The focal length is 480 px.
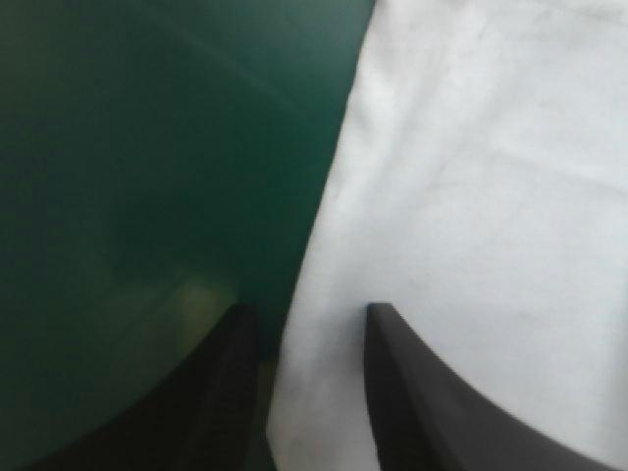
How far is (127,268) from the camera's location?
0.123 metres

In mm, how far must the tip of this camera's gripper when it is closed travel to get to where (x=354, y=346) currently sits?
12

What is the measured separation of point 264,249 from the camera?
0.394 feet

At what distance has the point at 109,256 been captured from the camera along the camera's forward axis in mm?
123

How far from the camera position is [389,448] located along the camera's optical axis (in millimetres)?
94

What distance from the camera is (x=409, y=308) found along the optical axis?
12.2 centimetres

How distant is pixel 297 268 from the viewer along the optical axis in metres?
0.121

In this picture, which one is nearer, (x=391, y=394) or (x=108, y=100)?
(x=391, y=394)

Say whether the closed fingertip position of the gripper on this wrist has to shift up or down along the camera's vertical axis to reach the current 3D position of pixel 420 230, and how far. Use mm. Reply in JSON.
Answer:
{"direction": "up", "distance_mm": 27}

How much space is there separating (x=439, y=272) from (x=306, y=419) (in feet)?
0.176

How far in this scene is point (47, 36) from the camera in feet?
0.364

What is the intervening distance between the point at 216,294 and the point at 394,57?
72 millimetres

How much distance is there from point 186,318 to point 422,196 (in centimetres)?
6.7

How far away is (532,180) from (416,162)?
0.089 feet

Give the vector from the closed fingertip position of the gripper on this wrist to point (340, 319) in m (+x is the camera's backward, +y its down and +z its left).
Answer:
(-0.004, -0.004, -0.006)

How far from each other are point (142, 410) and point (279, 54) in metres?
0.077

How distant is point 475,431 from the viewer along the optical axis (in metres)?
0.067

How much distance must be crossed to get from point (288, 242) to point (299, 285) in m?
0.011

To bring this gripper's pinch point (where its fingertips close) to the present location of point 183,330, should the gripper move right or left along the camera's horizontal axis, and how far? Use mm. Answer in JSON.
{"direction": "left", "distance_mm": 34}

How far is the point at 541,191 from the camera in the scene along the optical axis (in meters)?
0.114

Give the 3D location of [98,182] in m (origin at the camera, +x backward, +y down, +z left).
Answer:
(-0.118, -0.007, 0.051)

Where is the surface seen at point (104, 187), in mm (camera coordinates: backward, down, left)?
(-119, -6, 50)

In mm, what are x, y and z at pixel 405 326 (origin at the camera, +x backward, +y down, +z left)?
(-103, 24, -20)

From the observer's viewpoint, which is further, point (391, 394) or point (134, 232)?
point (134, 232)

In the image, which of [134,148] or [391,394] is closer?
[391,394]
